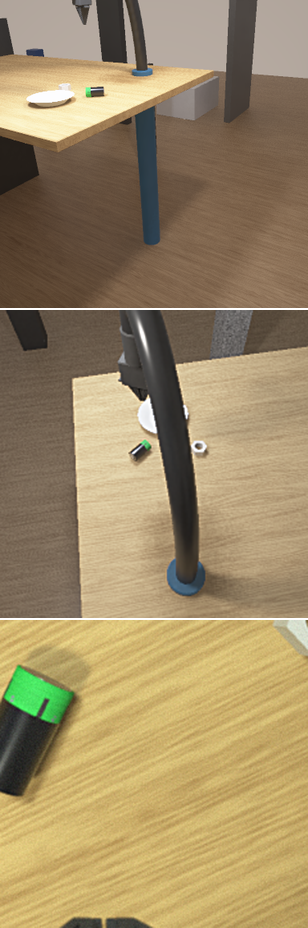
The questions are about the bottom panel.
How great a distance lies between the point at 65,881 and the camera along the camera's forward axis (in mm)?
374

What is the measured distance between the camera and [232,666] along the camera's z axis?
358mm

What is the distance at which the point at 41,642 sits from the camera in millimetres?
337

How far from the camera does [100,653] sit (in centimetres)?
34.4

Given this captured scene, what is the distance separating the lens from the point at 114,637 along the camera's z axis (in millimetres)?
343

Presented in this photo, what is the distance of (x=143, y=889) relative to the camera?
38.3cm

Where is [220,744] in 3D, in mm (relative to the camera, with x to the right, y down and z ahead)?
(37, -17, 368)

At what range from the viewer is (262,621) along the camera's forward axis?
0.355 meters

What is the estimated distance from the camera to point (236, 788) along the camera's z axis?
1.236 ft

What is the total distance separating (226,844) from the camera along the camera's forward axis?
384 mm
